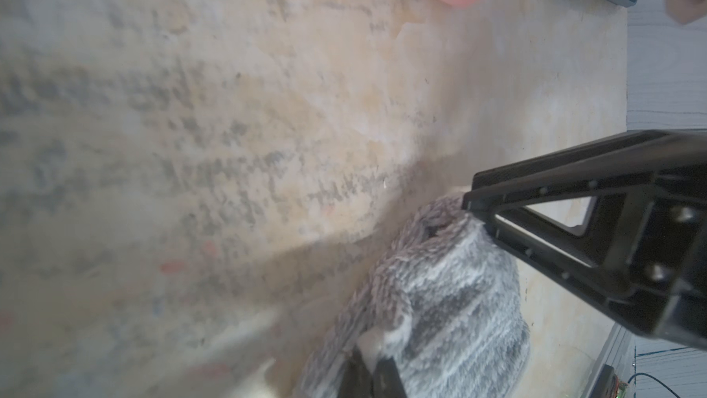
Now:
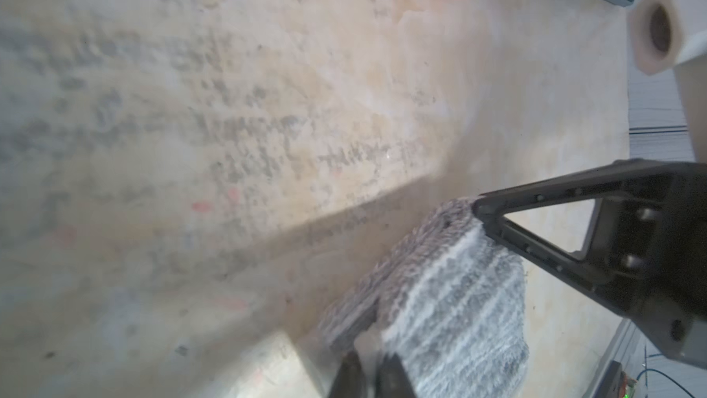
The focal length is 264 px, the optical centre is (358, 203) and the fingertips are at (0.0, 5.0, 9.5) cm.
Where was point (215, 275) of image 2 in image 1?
[190, 342]
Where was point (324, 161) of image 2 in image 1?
[314, 198]
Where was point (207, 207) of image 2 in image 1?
[178, 267]
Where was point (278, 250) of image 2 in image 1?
[263, 304]
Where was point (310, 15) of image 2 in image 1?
[297, 34]
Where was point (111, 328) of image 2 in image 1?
out of view
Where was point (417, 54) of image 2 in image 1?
[417, 71]
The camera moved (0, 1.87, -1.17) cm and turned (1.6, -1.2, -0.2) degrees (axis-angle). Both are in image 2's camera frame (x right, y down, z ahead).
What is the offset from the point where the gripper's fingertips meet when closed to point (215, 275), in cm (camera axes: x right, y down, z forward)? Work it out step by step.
Same point in image 1: (190, 342)
Lens distortion: small
Without the rotation = (190, 342) rotated by (-1.6, 1.2, 0.2) degrees = (195, 349)
Shift in y = 349 − 275 = 74 px
Pixels from centre = 349 − 203 = 146 px
Depth = (focal length × move down − pixels from centre × move ahead) / shift = (264 × 1.87 − 146 × (-1.17)) / 74 = (493.68 − (-170.82)) / 74 = 664.5 / 74 = 9.0 cm
Right of the camera ≈ -4.9 cm
Down from the camera ≈ 2.3 cm
Offset = (right, down, depth) − fingertips = (-4.9, 2.3, 9.0) − (0.0, 5.0, 9.5) = (-4.9, -2.7, -0.5) cm
Would the fingertips close on that exact spot? no
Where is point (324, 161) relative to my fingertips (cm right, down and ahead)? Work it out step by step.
Same point in image 1: (314, 198)
Lens distortion: small
Without the rotation = (314, 198) rotated by (-1.6, 1.2, 0.2) degrees = (320, 205)
Shift in y = 205 − 161 = 44 px
Pixels from centre = 205 − 203 = 2 px
Depth = (focal length × move down − pixels from centre × move ahead) / shift = (264 × 1.87 − 2 × (-1.17)) / 44 = (493.68 − (-2.34)) / 44 = 496.02 / 44 = 11.3 cm
Right of the camera = (x − centre x) × depth / focal length = (324 − 358) × 11.3 / 264 = -1.5 cm
Down from the camera = (y − centre y) × depth / focal length = (161 − 203) × 11.3 / 264 = -1.8 cm
Offset = (right, down, depth) − fingertips = (-1.5, -1.8, 11.3) − (0.0, 5.0, 9.5) = (-1.5, -6.8, 1.8) cm
Would the fingertips close on that exact spot? no
